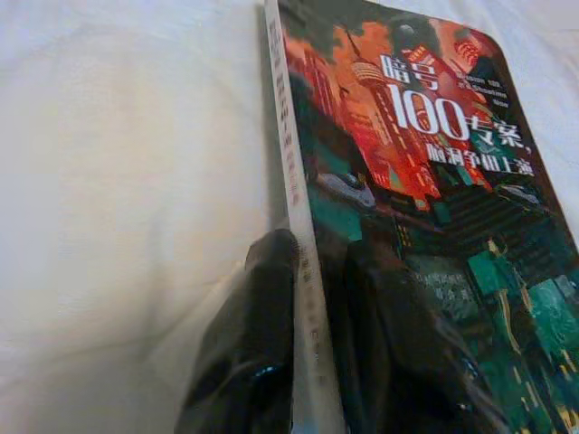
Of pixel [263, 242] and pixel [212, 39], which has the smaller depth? Pixel [263, 242]
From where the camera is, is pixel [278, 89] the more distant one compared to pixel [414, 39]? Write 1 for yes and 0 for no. 0
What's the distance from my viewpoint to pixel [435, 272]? 12.3cm
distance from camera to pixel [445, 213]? 13.6cm
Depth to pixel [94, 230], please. 10.6cm
